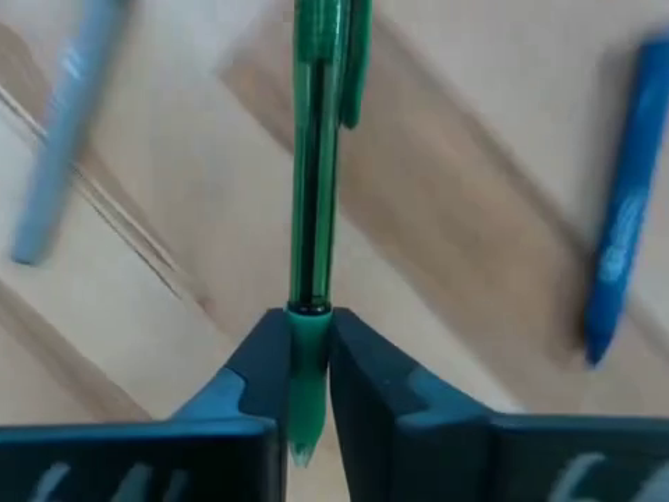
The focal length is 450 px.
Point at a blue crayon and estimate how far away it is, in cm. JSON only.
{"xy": [623, 188], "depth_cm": 11.7}
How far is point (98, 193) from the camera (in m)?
0.127
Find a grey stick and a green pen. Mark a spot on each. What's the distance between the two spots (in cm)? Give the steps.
Grey stick: pixel (67, 133), depth ≈ 12.2 cm
Green pen: pixel (312, 168), depth ≈ 8.8 cm
Offset across the image ≈ 6.6 cm
Depth offset = 12.2 − 8.8 = 3.4 cm
Straight-line distance = √(offset across the image² + depth offset²) = √(6.6² + 3.4²) = 7.4 cm
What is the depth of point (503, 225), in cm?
12.4
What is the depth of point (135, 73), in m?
0.118
